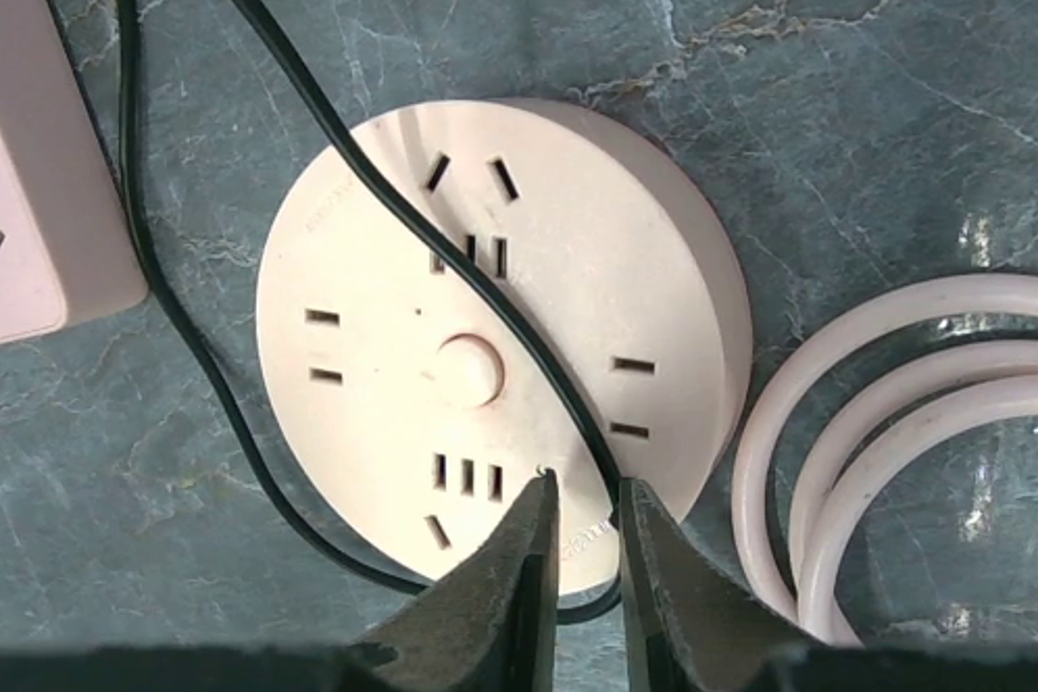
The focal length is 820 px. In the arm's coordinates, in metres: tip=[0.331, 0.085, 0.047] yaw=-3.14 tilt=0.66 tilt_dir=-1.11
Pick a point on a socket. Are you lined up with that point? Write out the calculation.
Socket: pixel (36, 259)
Going straight down, the gripper lands at: (602, 484)
Gap right in the picture ≈ -0.139 m
Gap up in the picture ≈ 0.037 m
Picture right, in the arm's axes = (cos(yaw), sin(yaw)) = (cos(-3.14), sin(-3.14)) = (-1.000, -0.002)
Picture up, in the arm's axes = (-sin(yaw), cos(yaw)) = (0.002, -1.000)
Move = gap right · picture right + gap up · picture up = -0.139 · (-1.000, -0.002) + 0.037 · (0.002, -1.000) = (0.139, -0.037) m
New position = tip + move = (0.331, 0.085) + (0.139, -0.037) = (0.470, 0.048) m
Distance to move = √(0.139² + (-0.037)²) = 0.144 m
Lined up (within 0.02 m)? 0.144 ≥ 0.02, so no
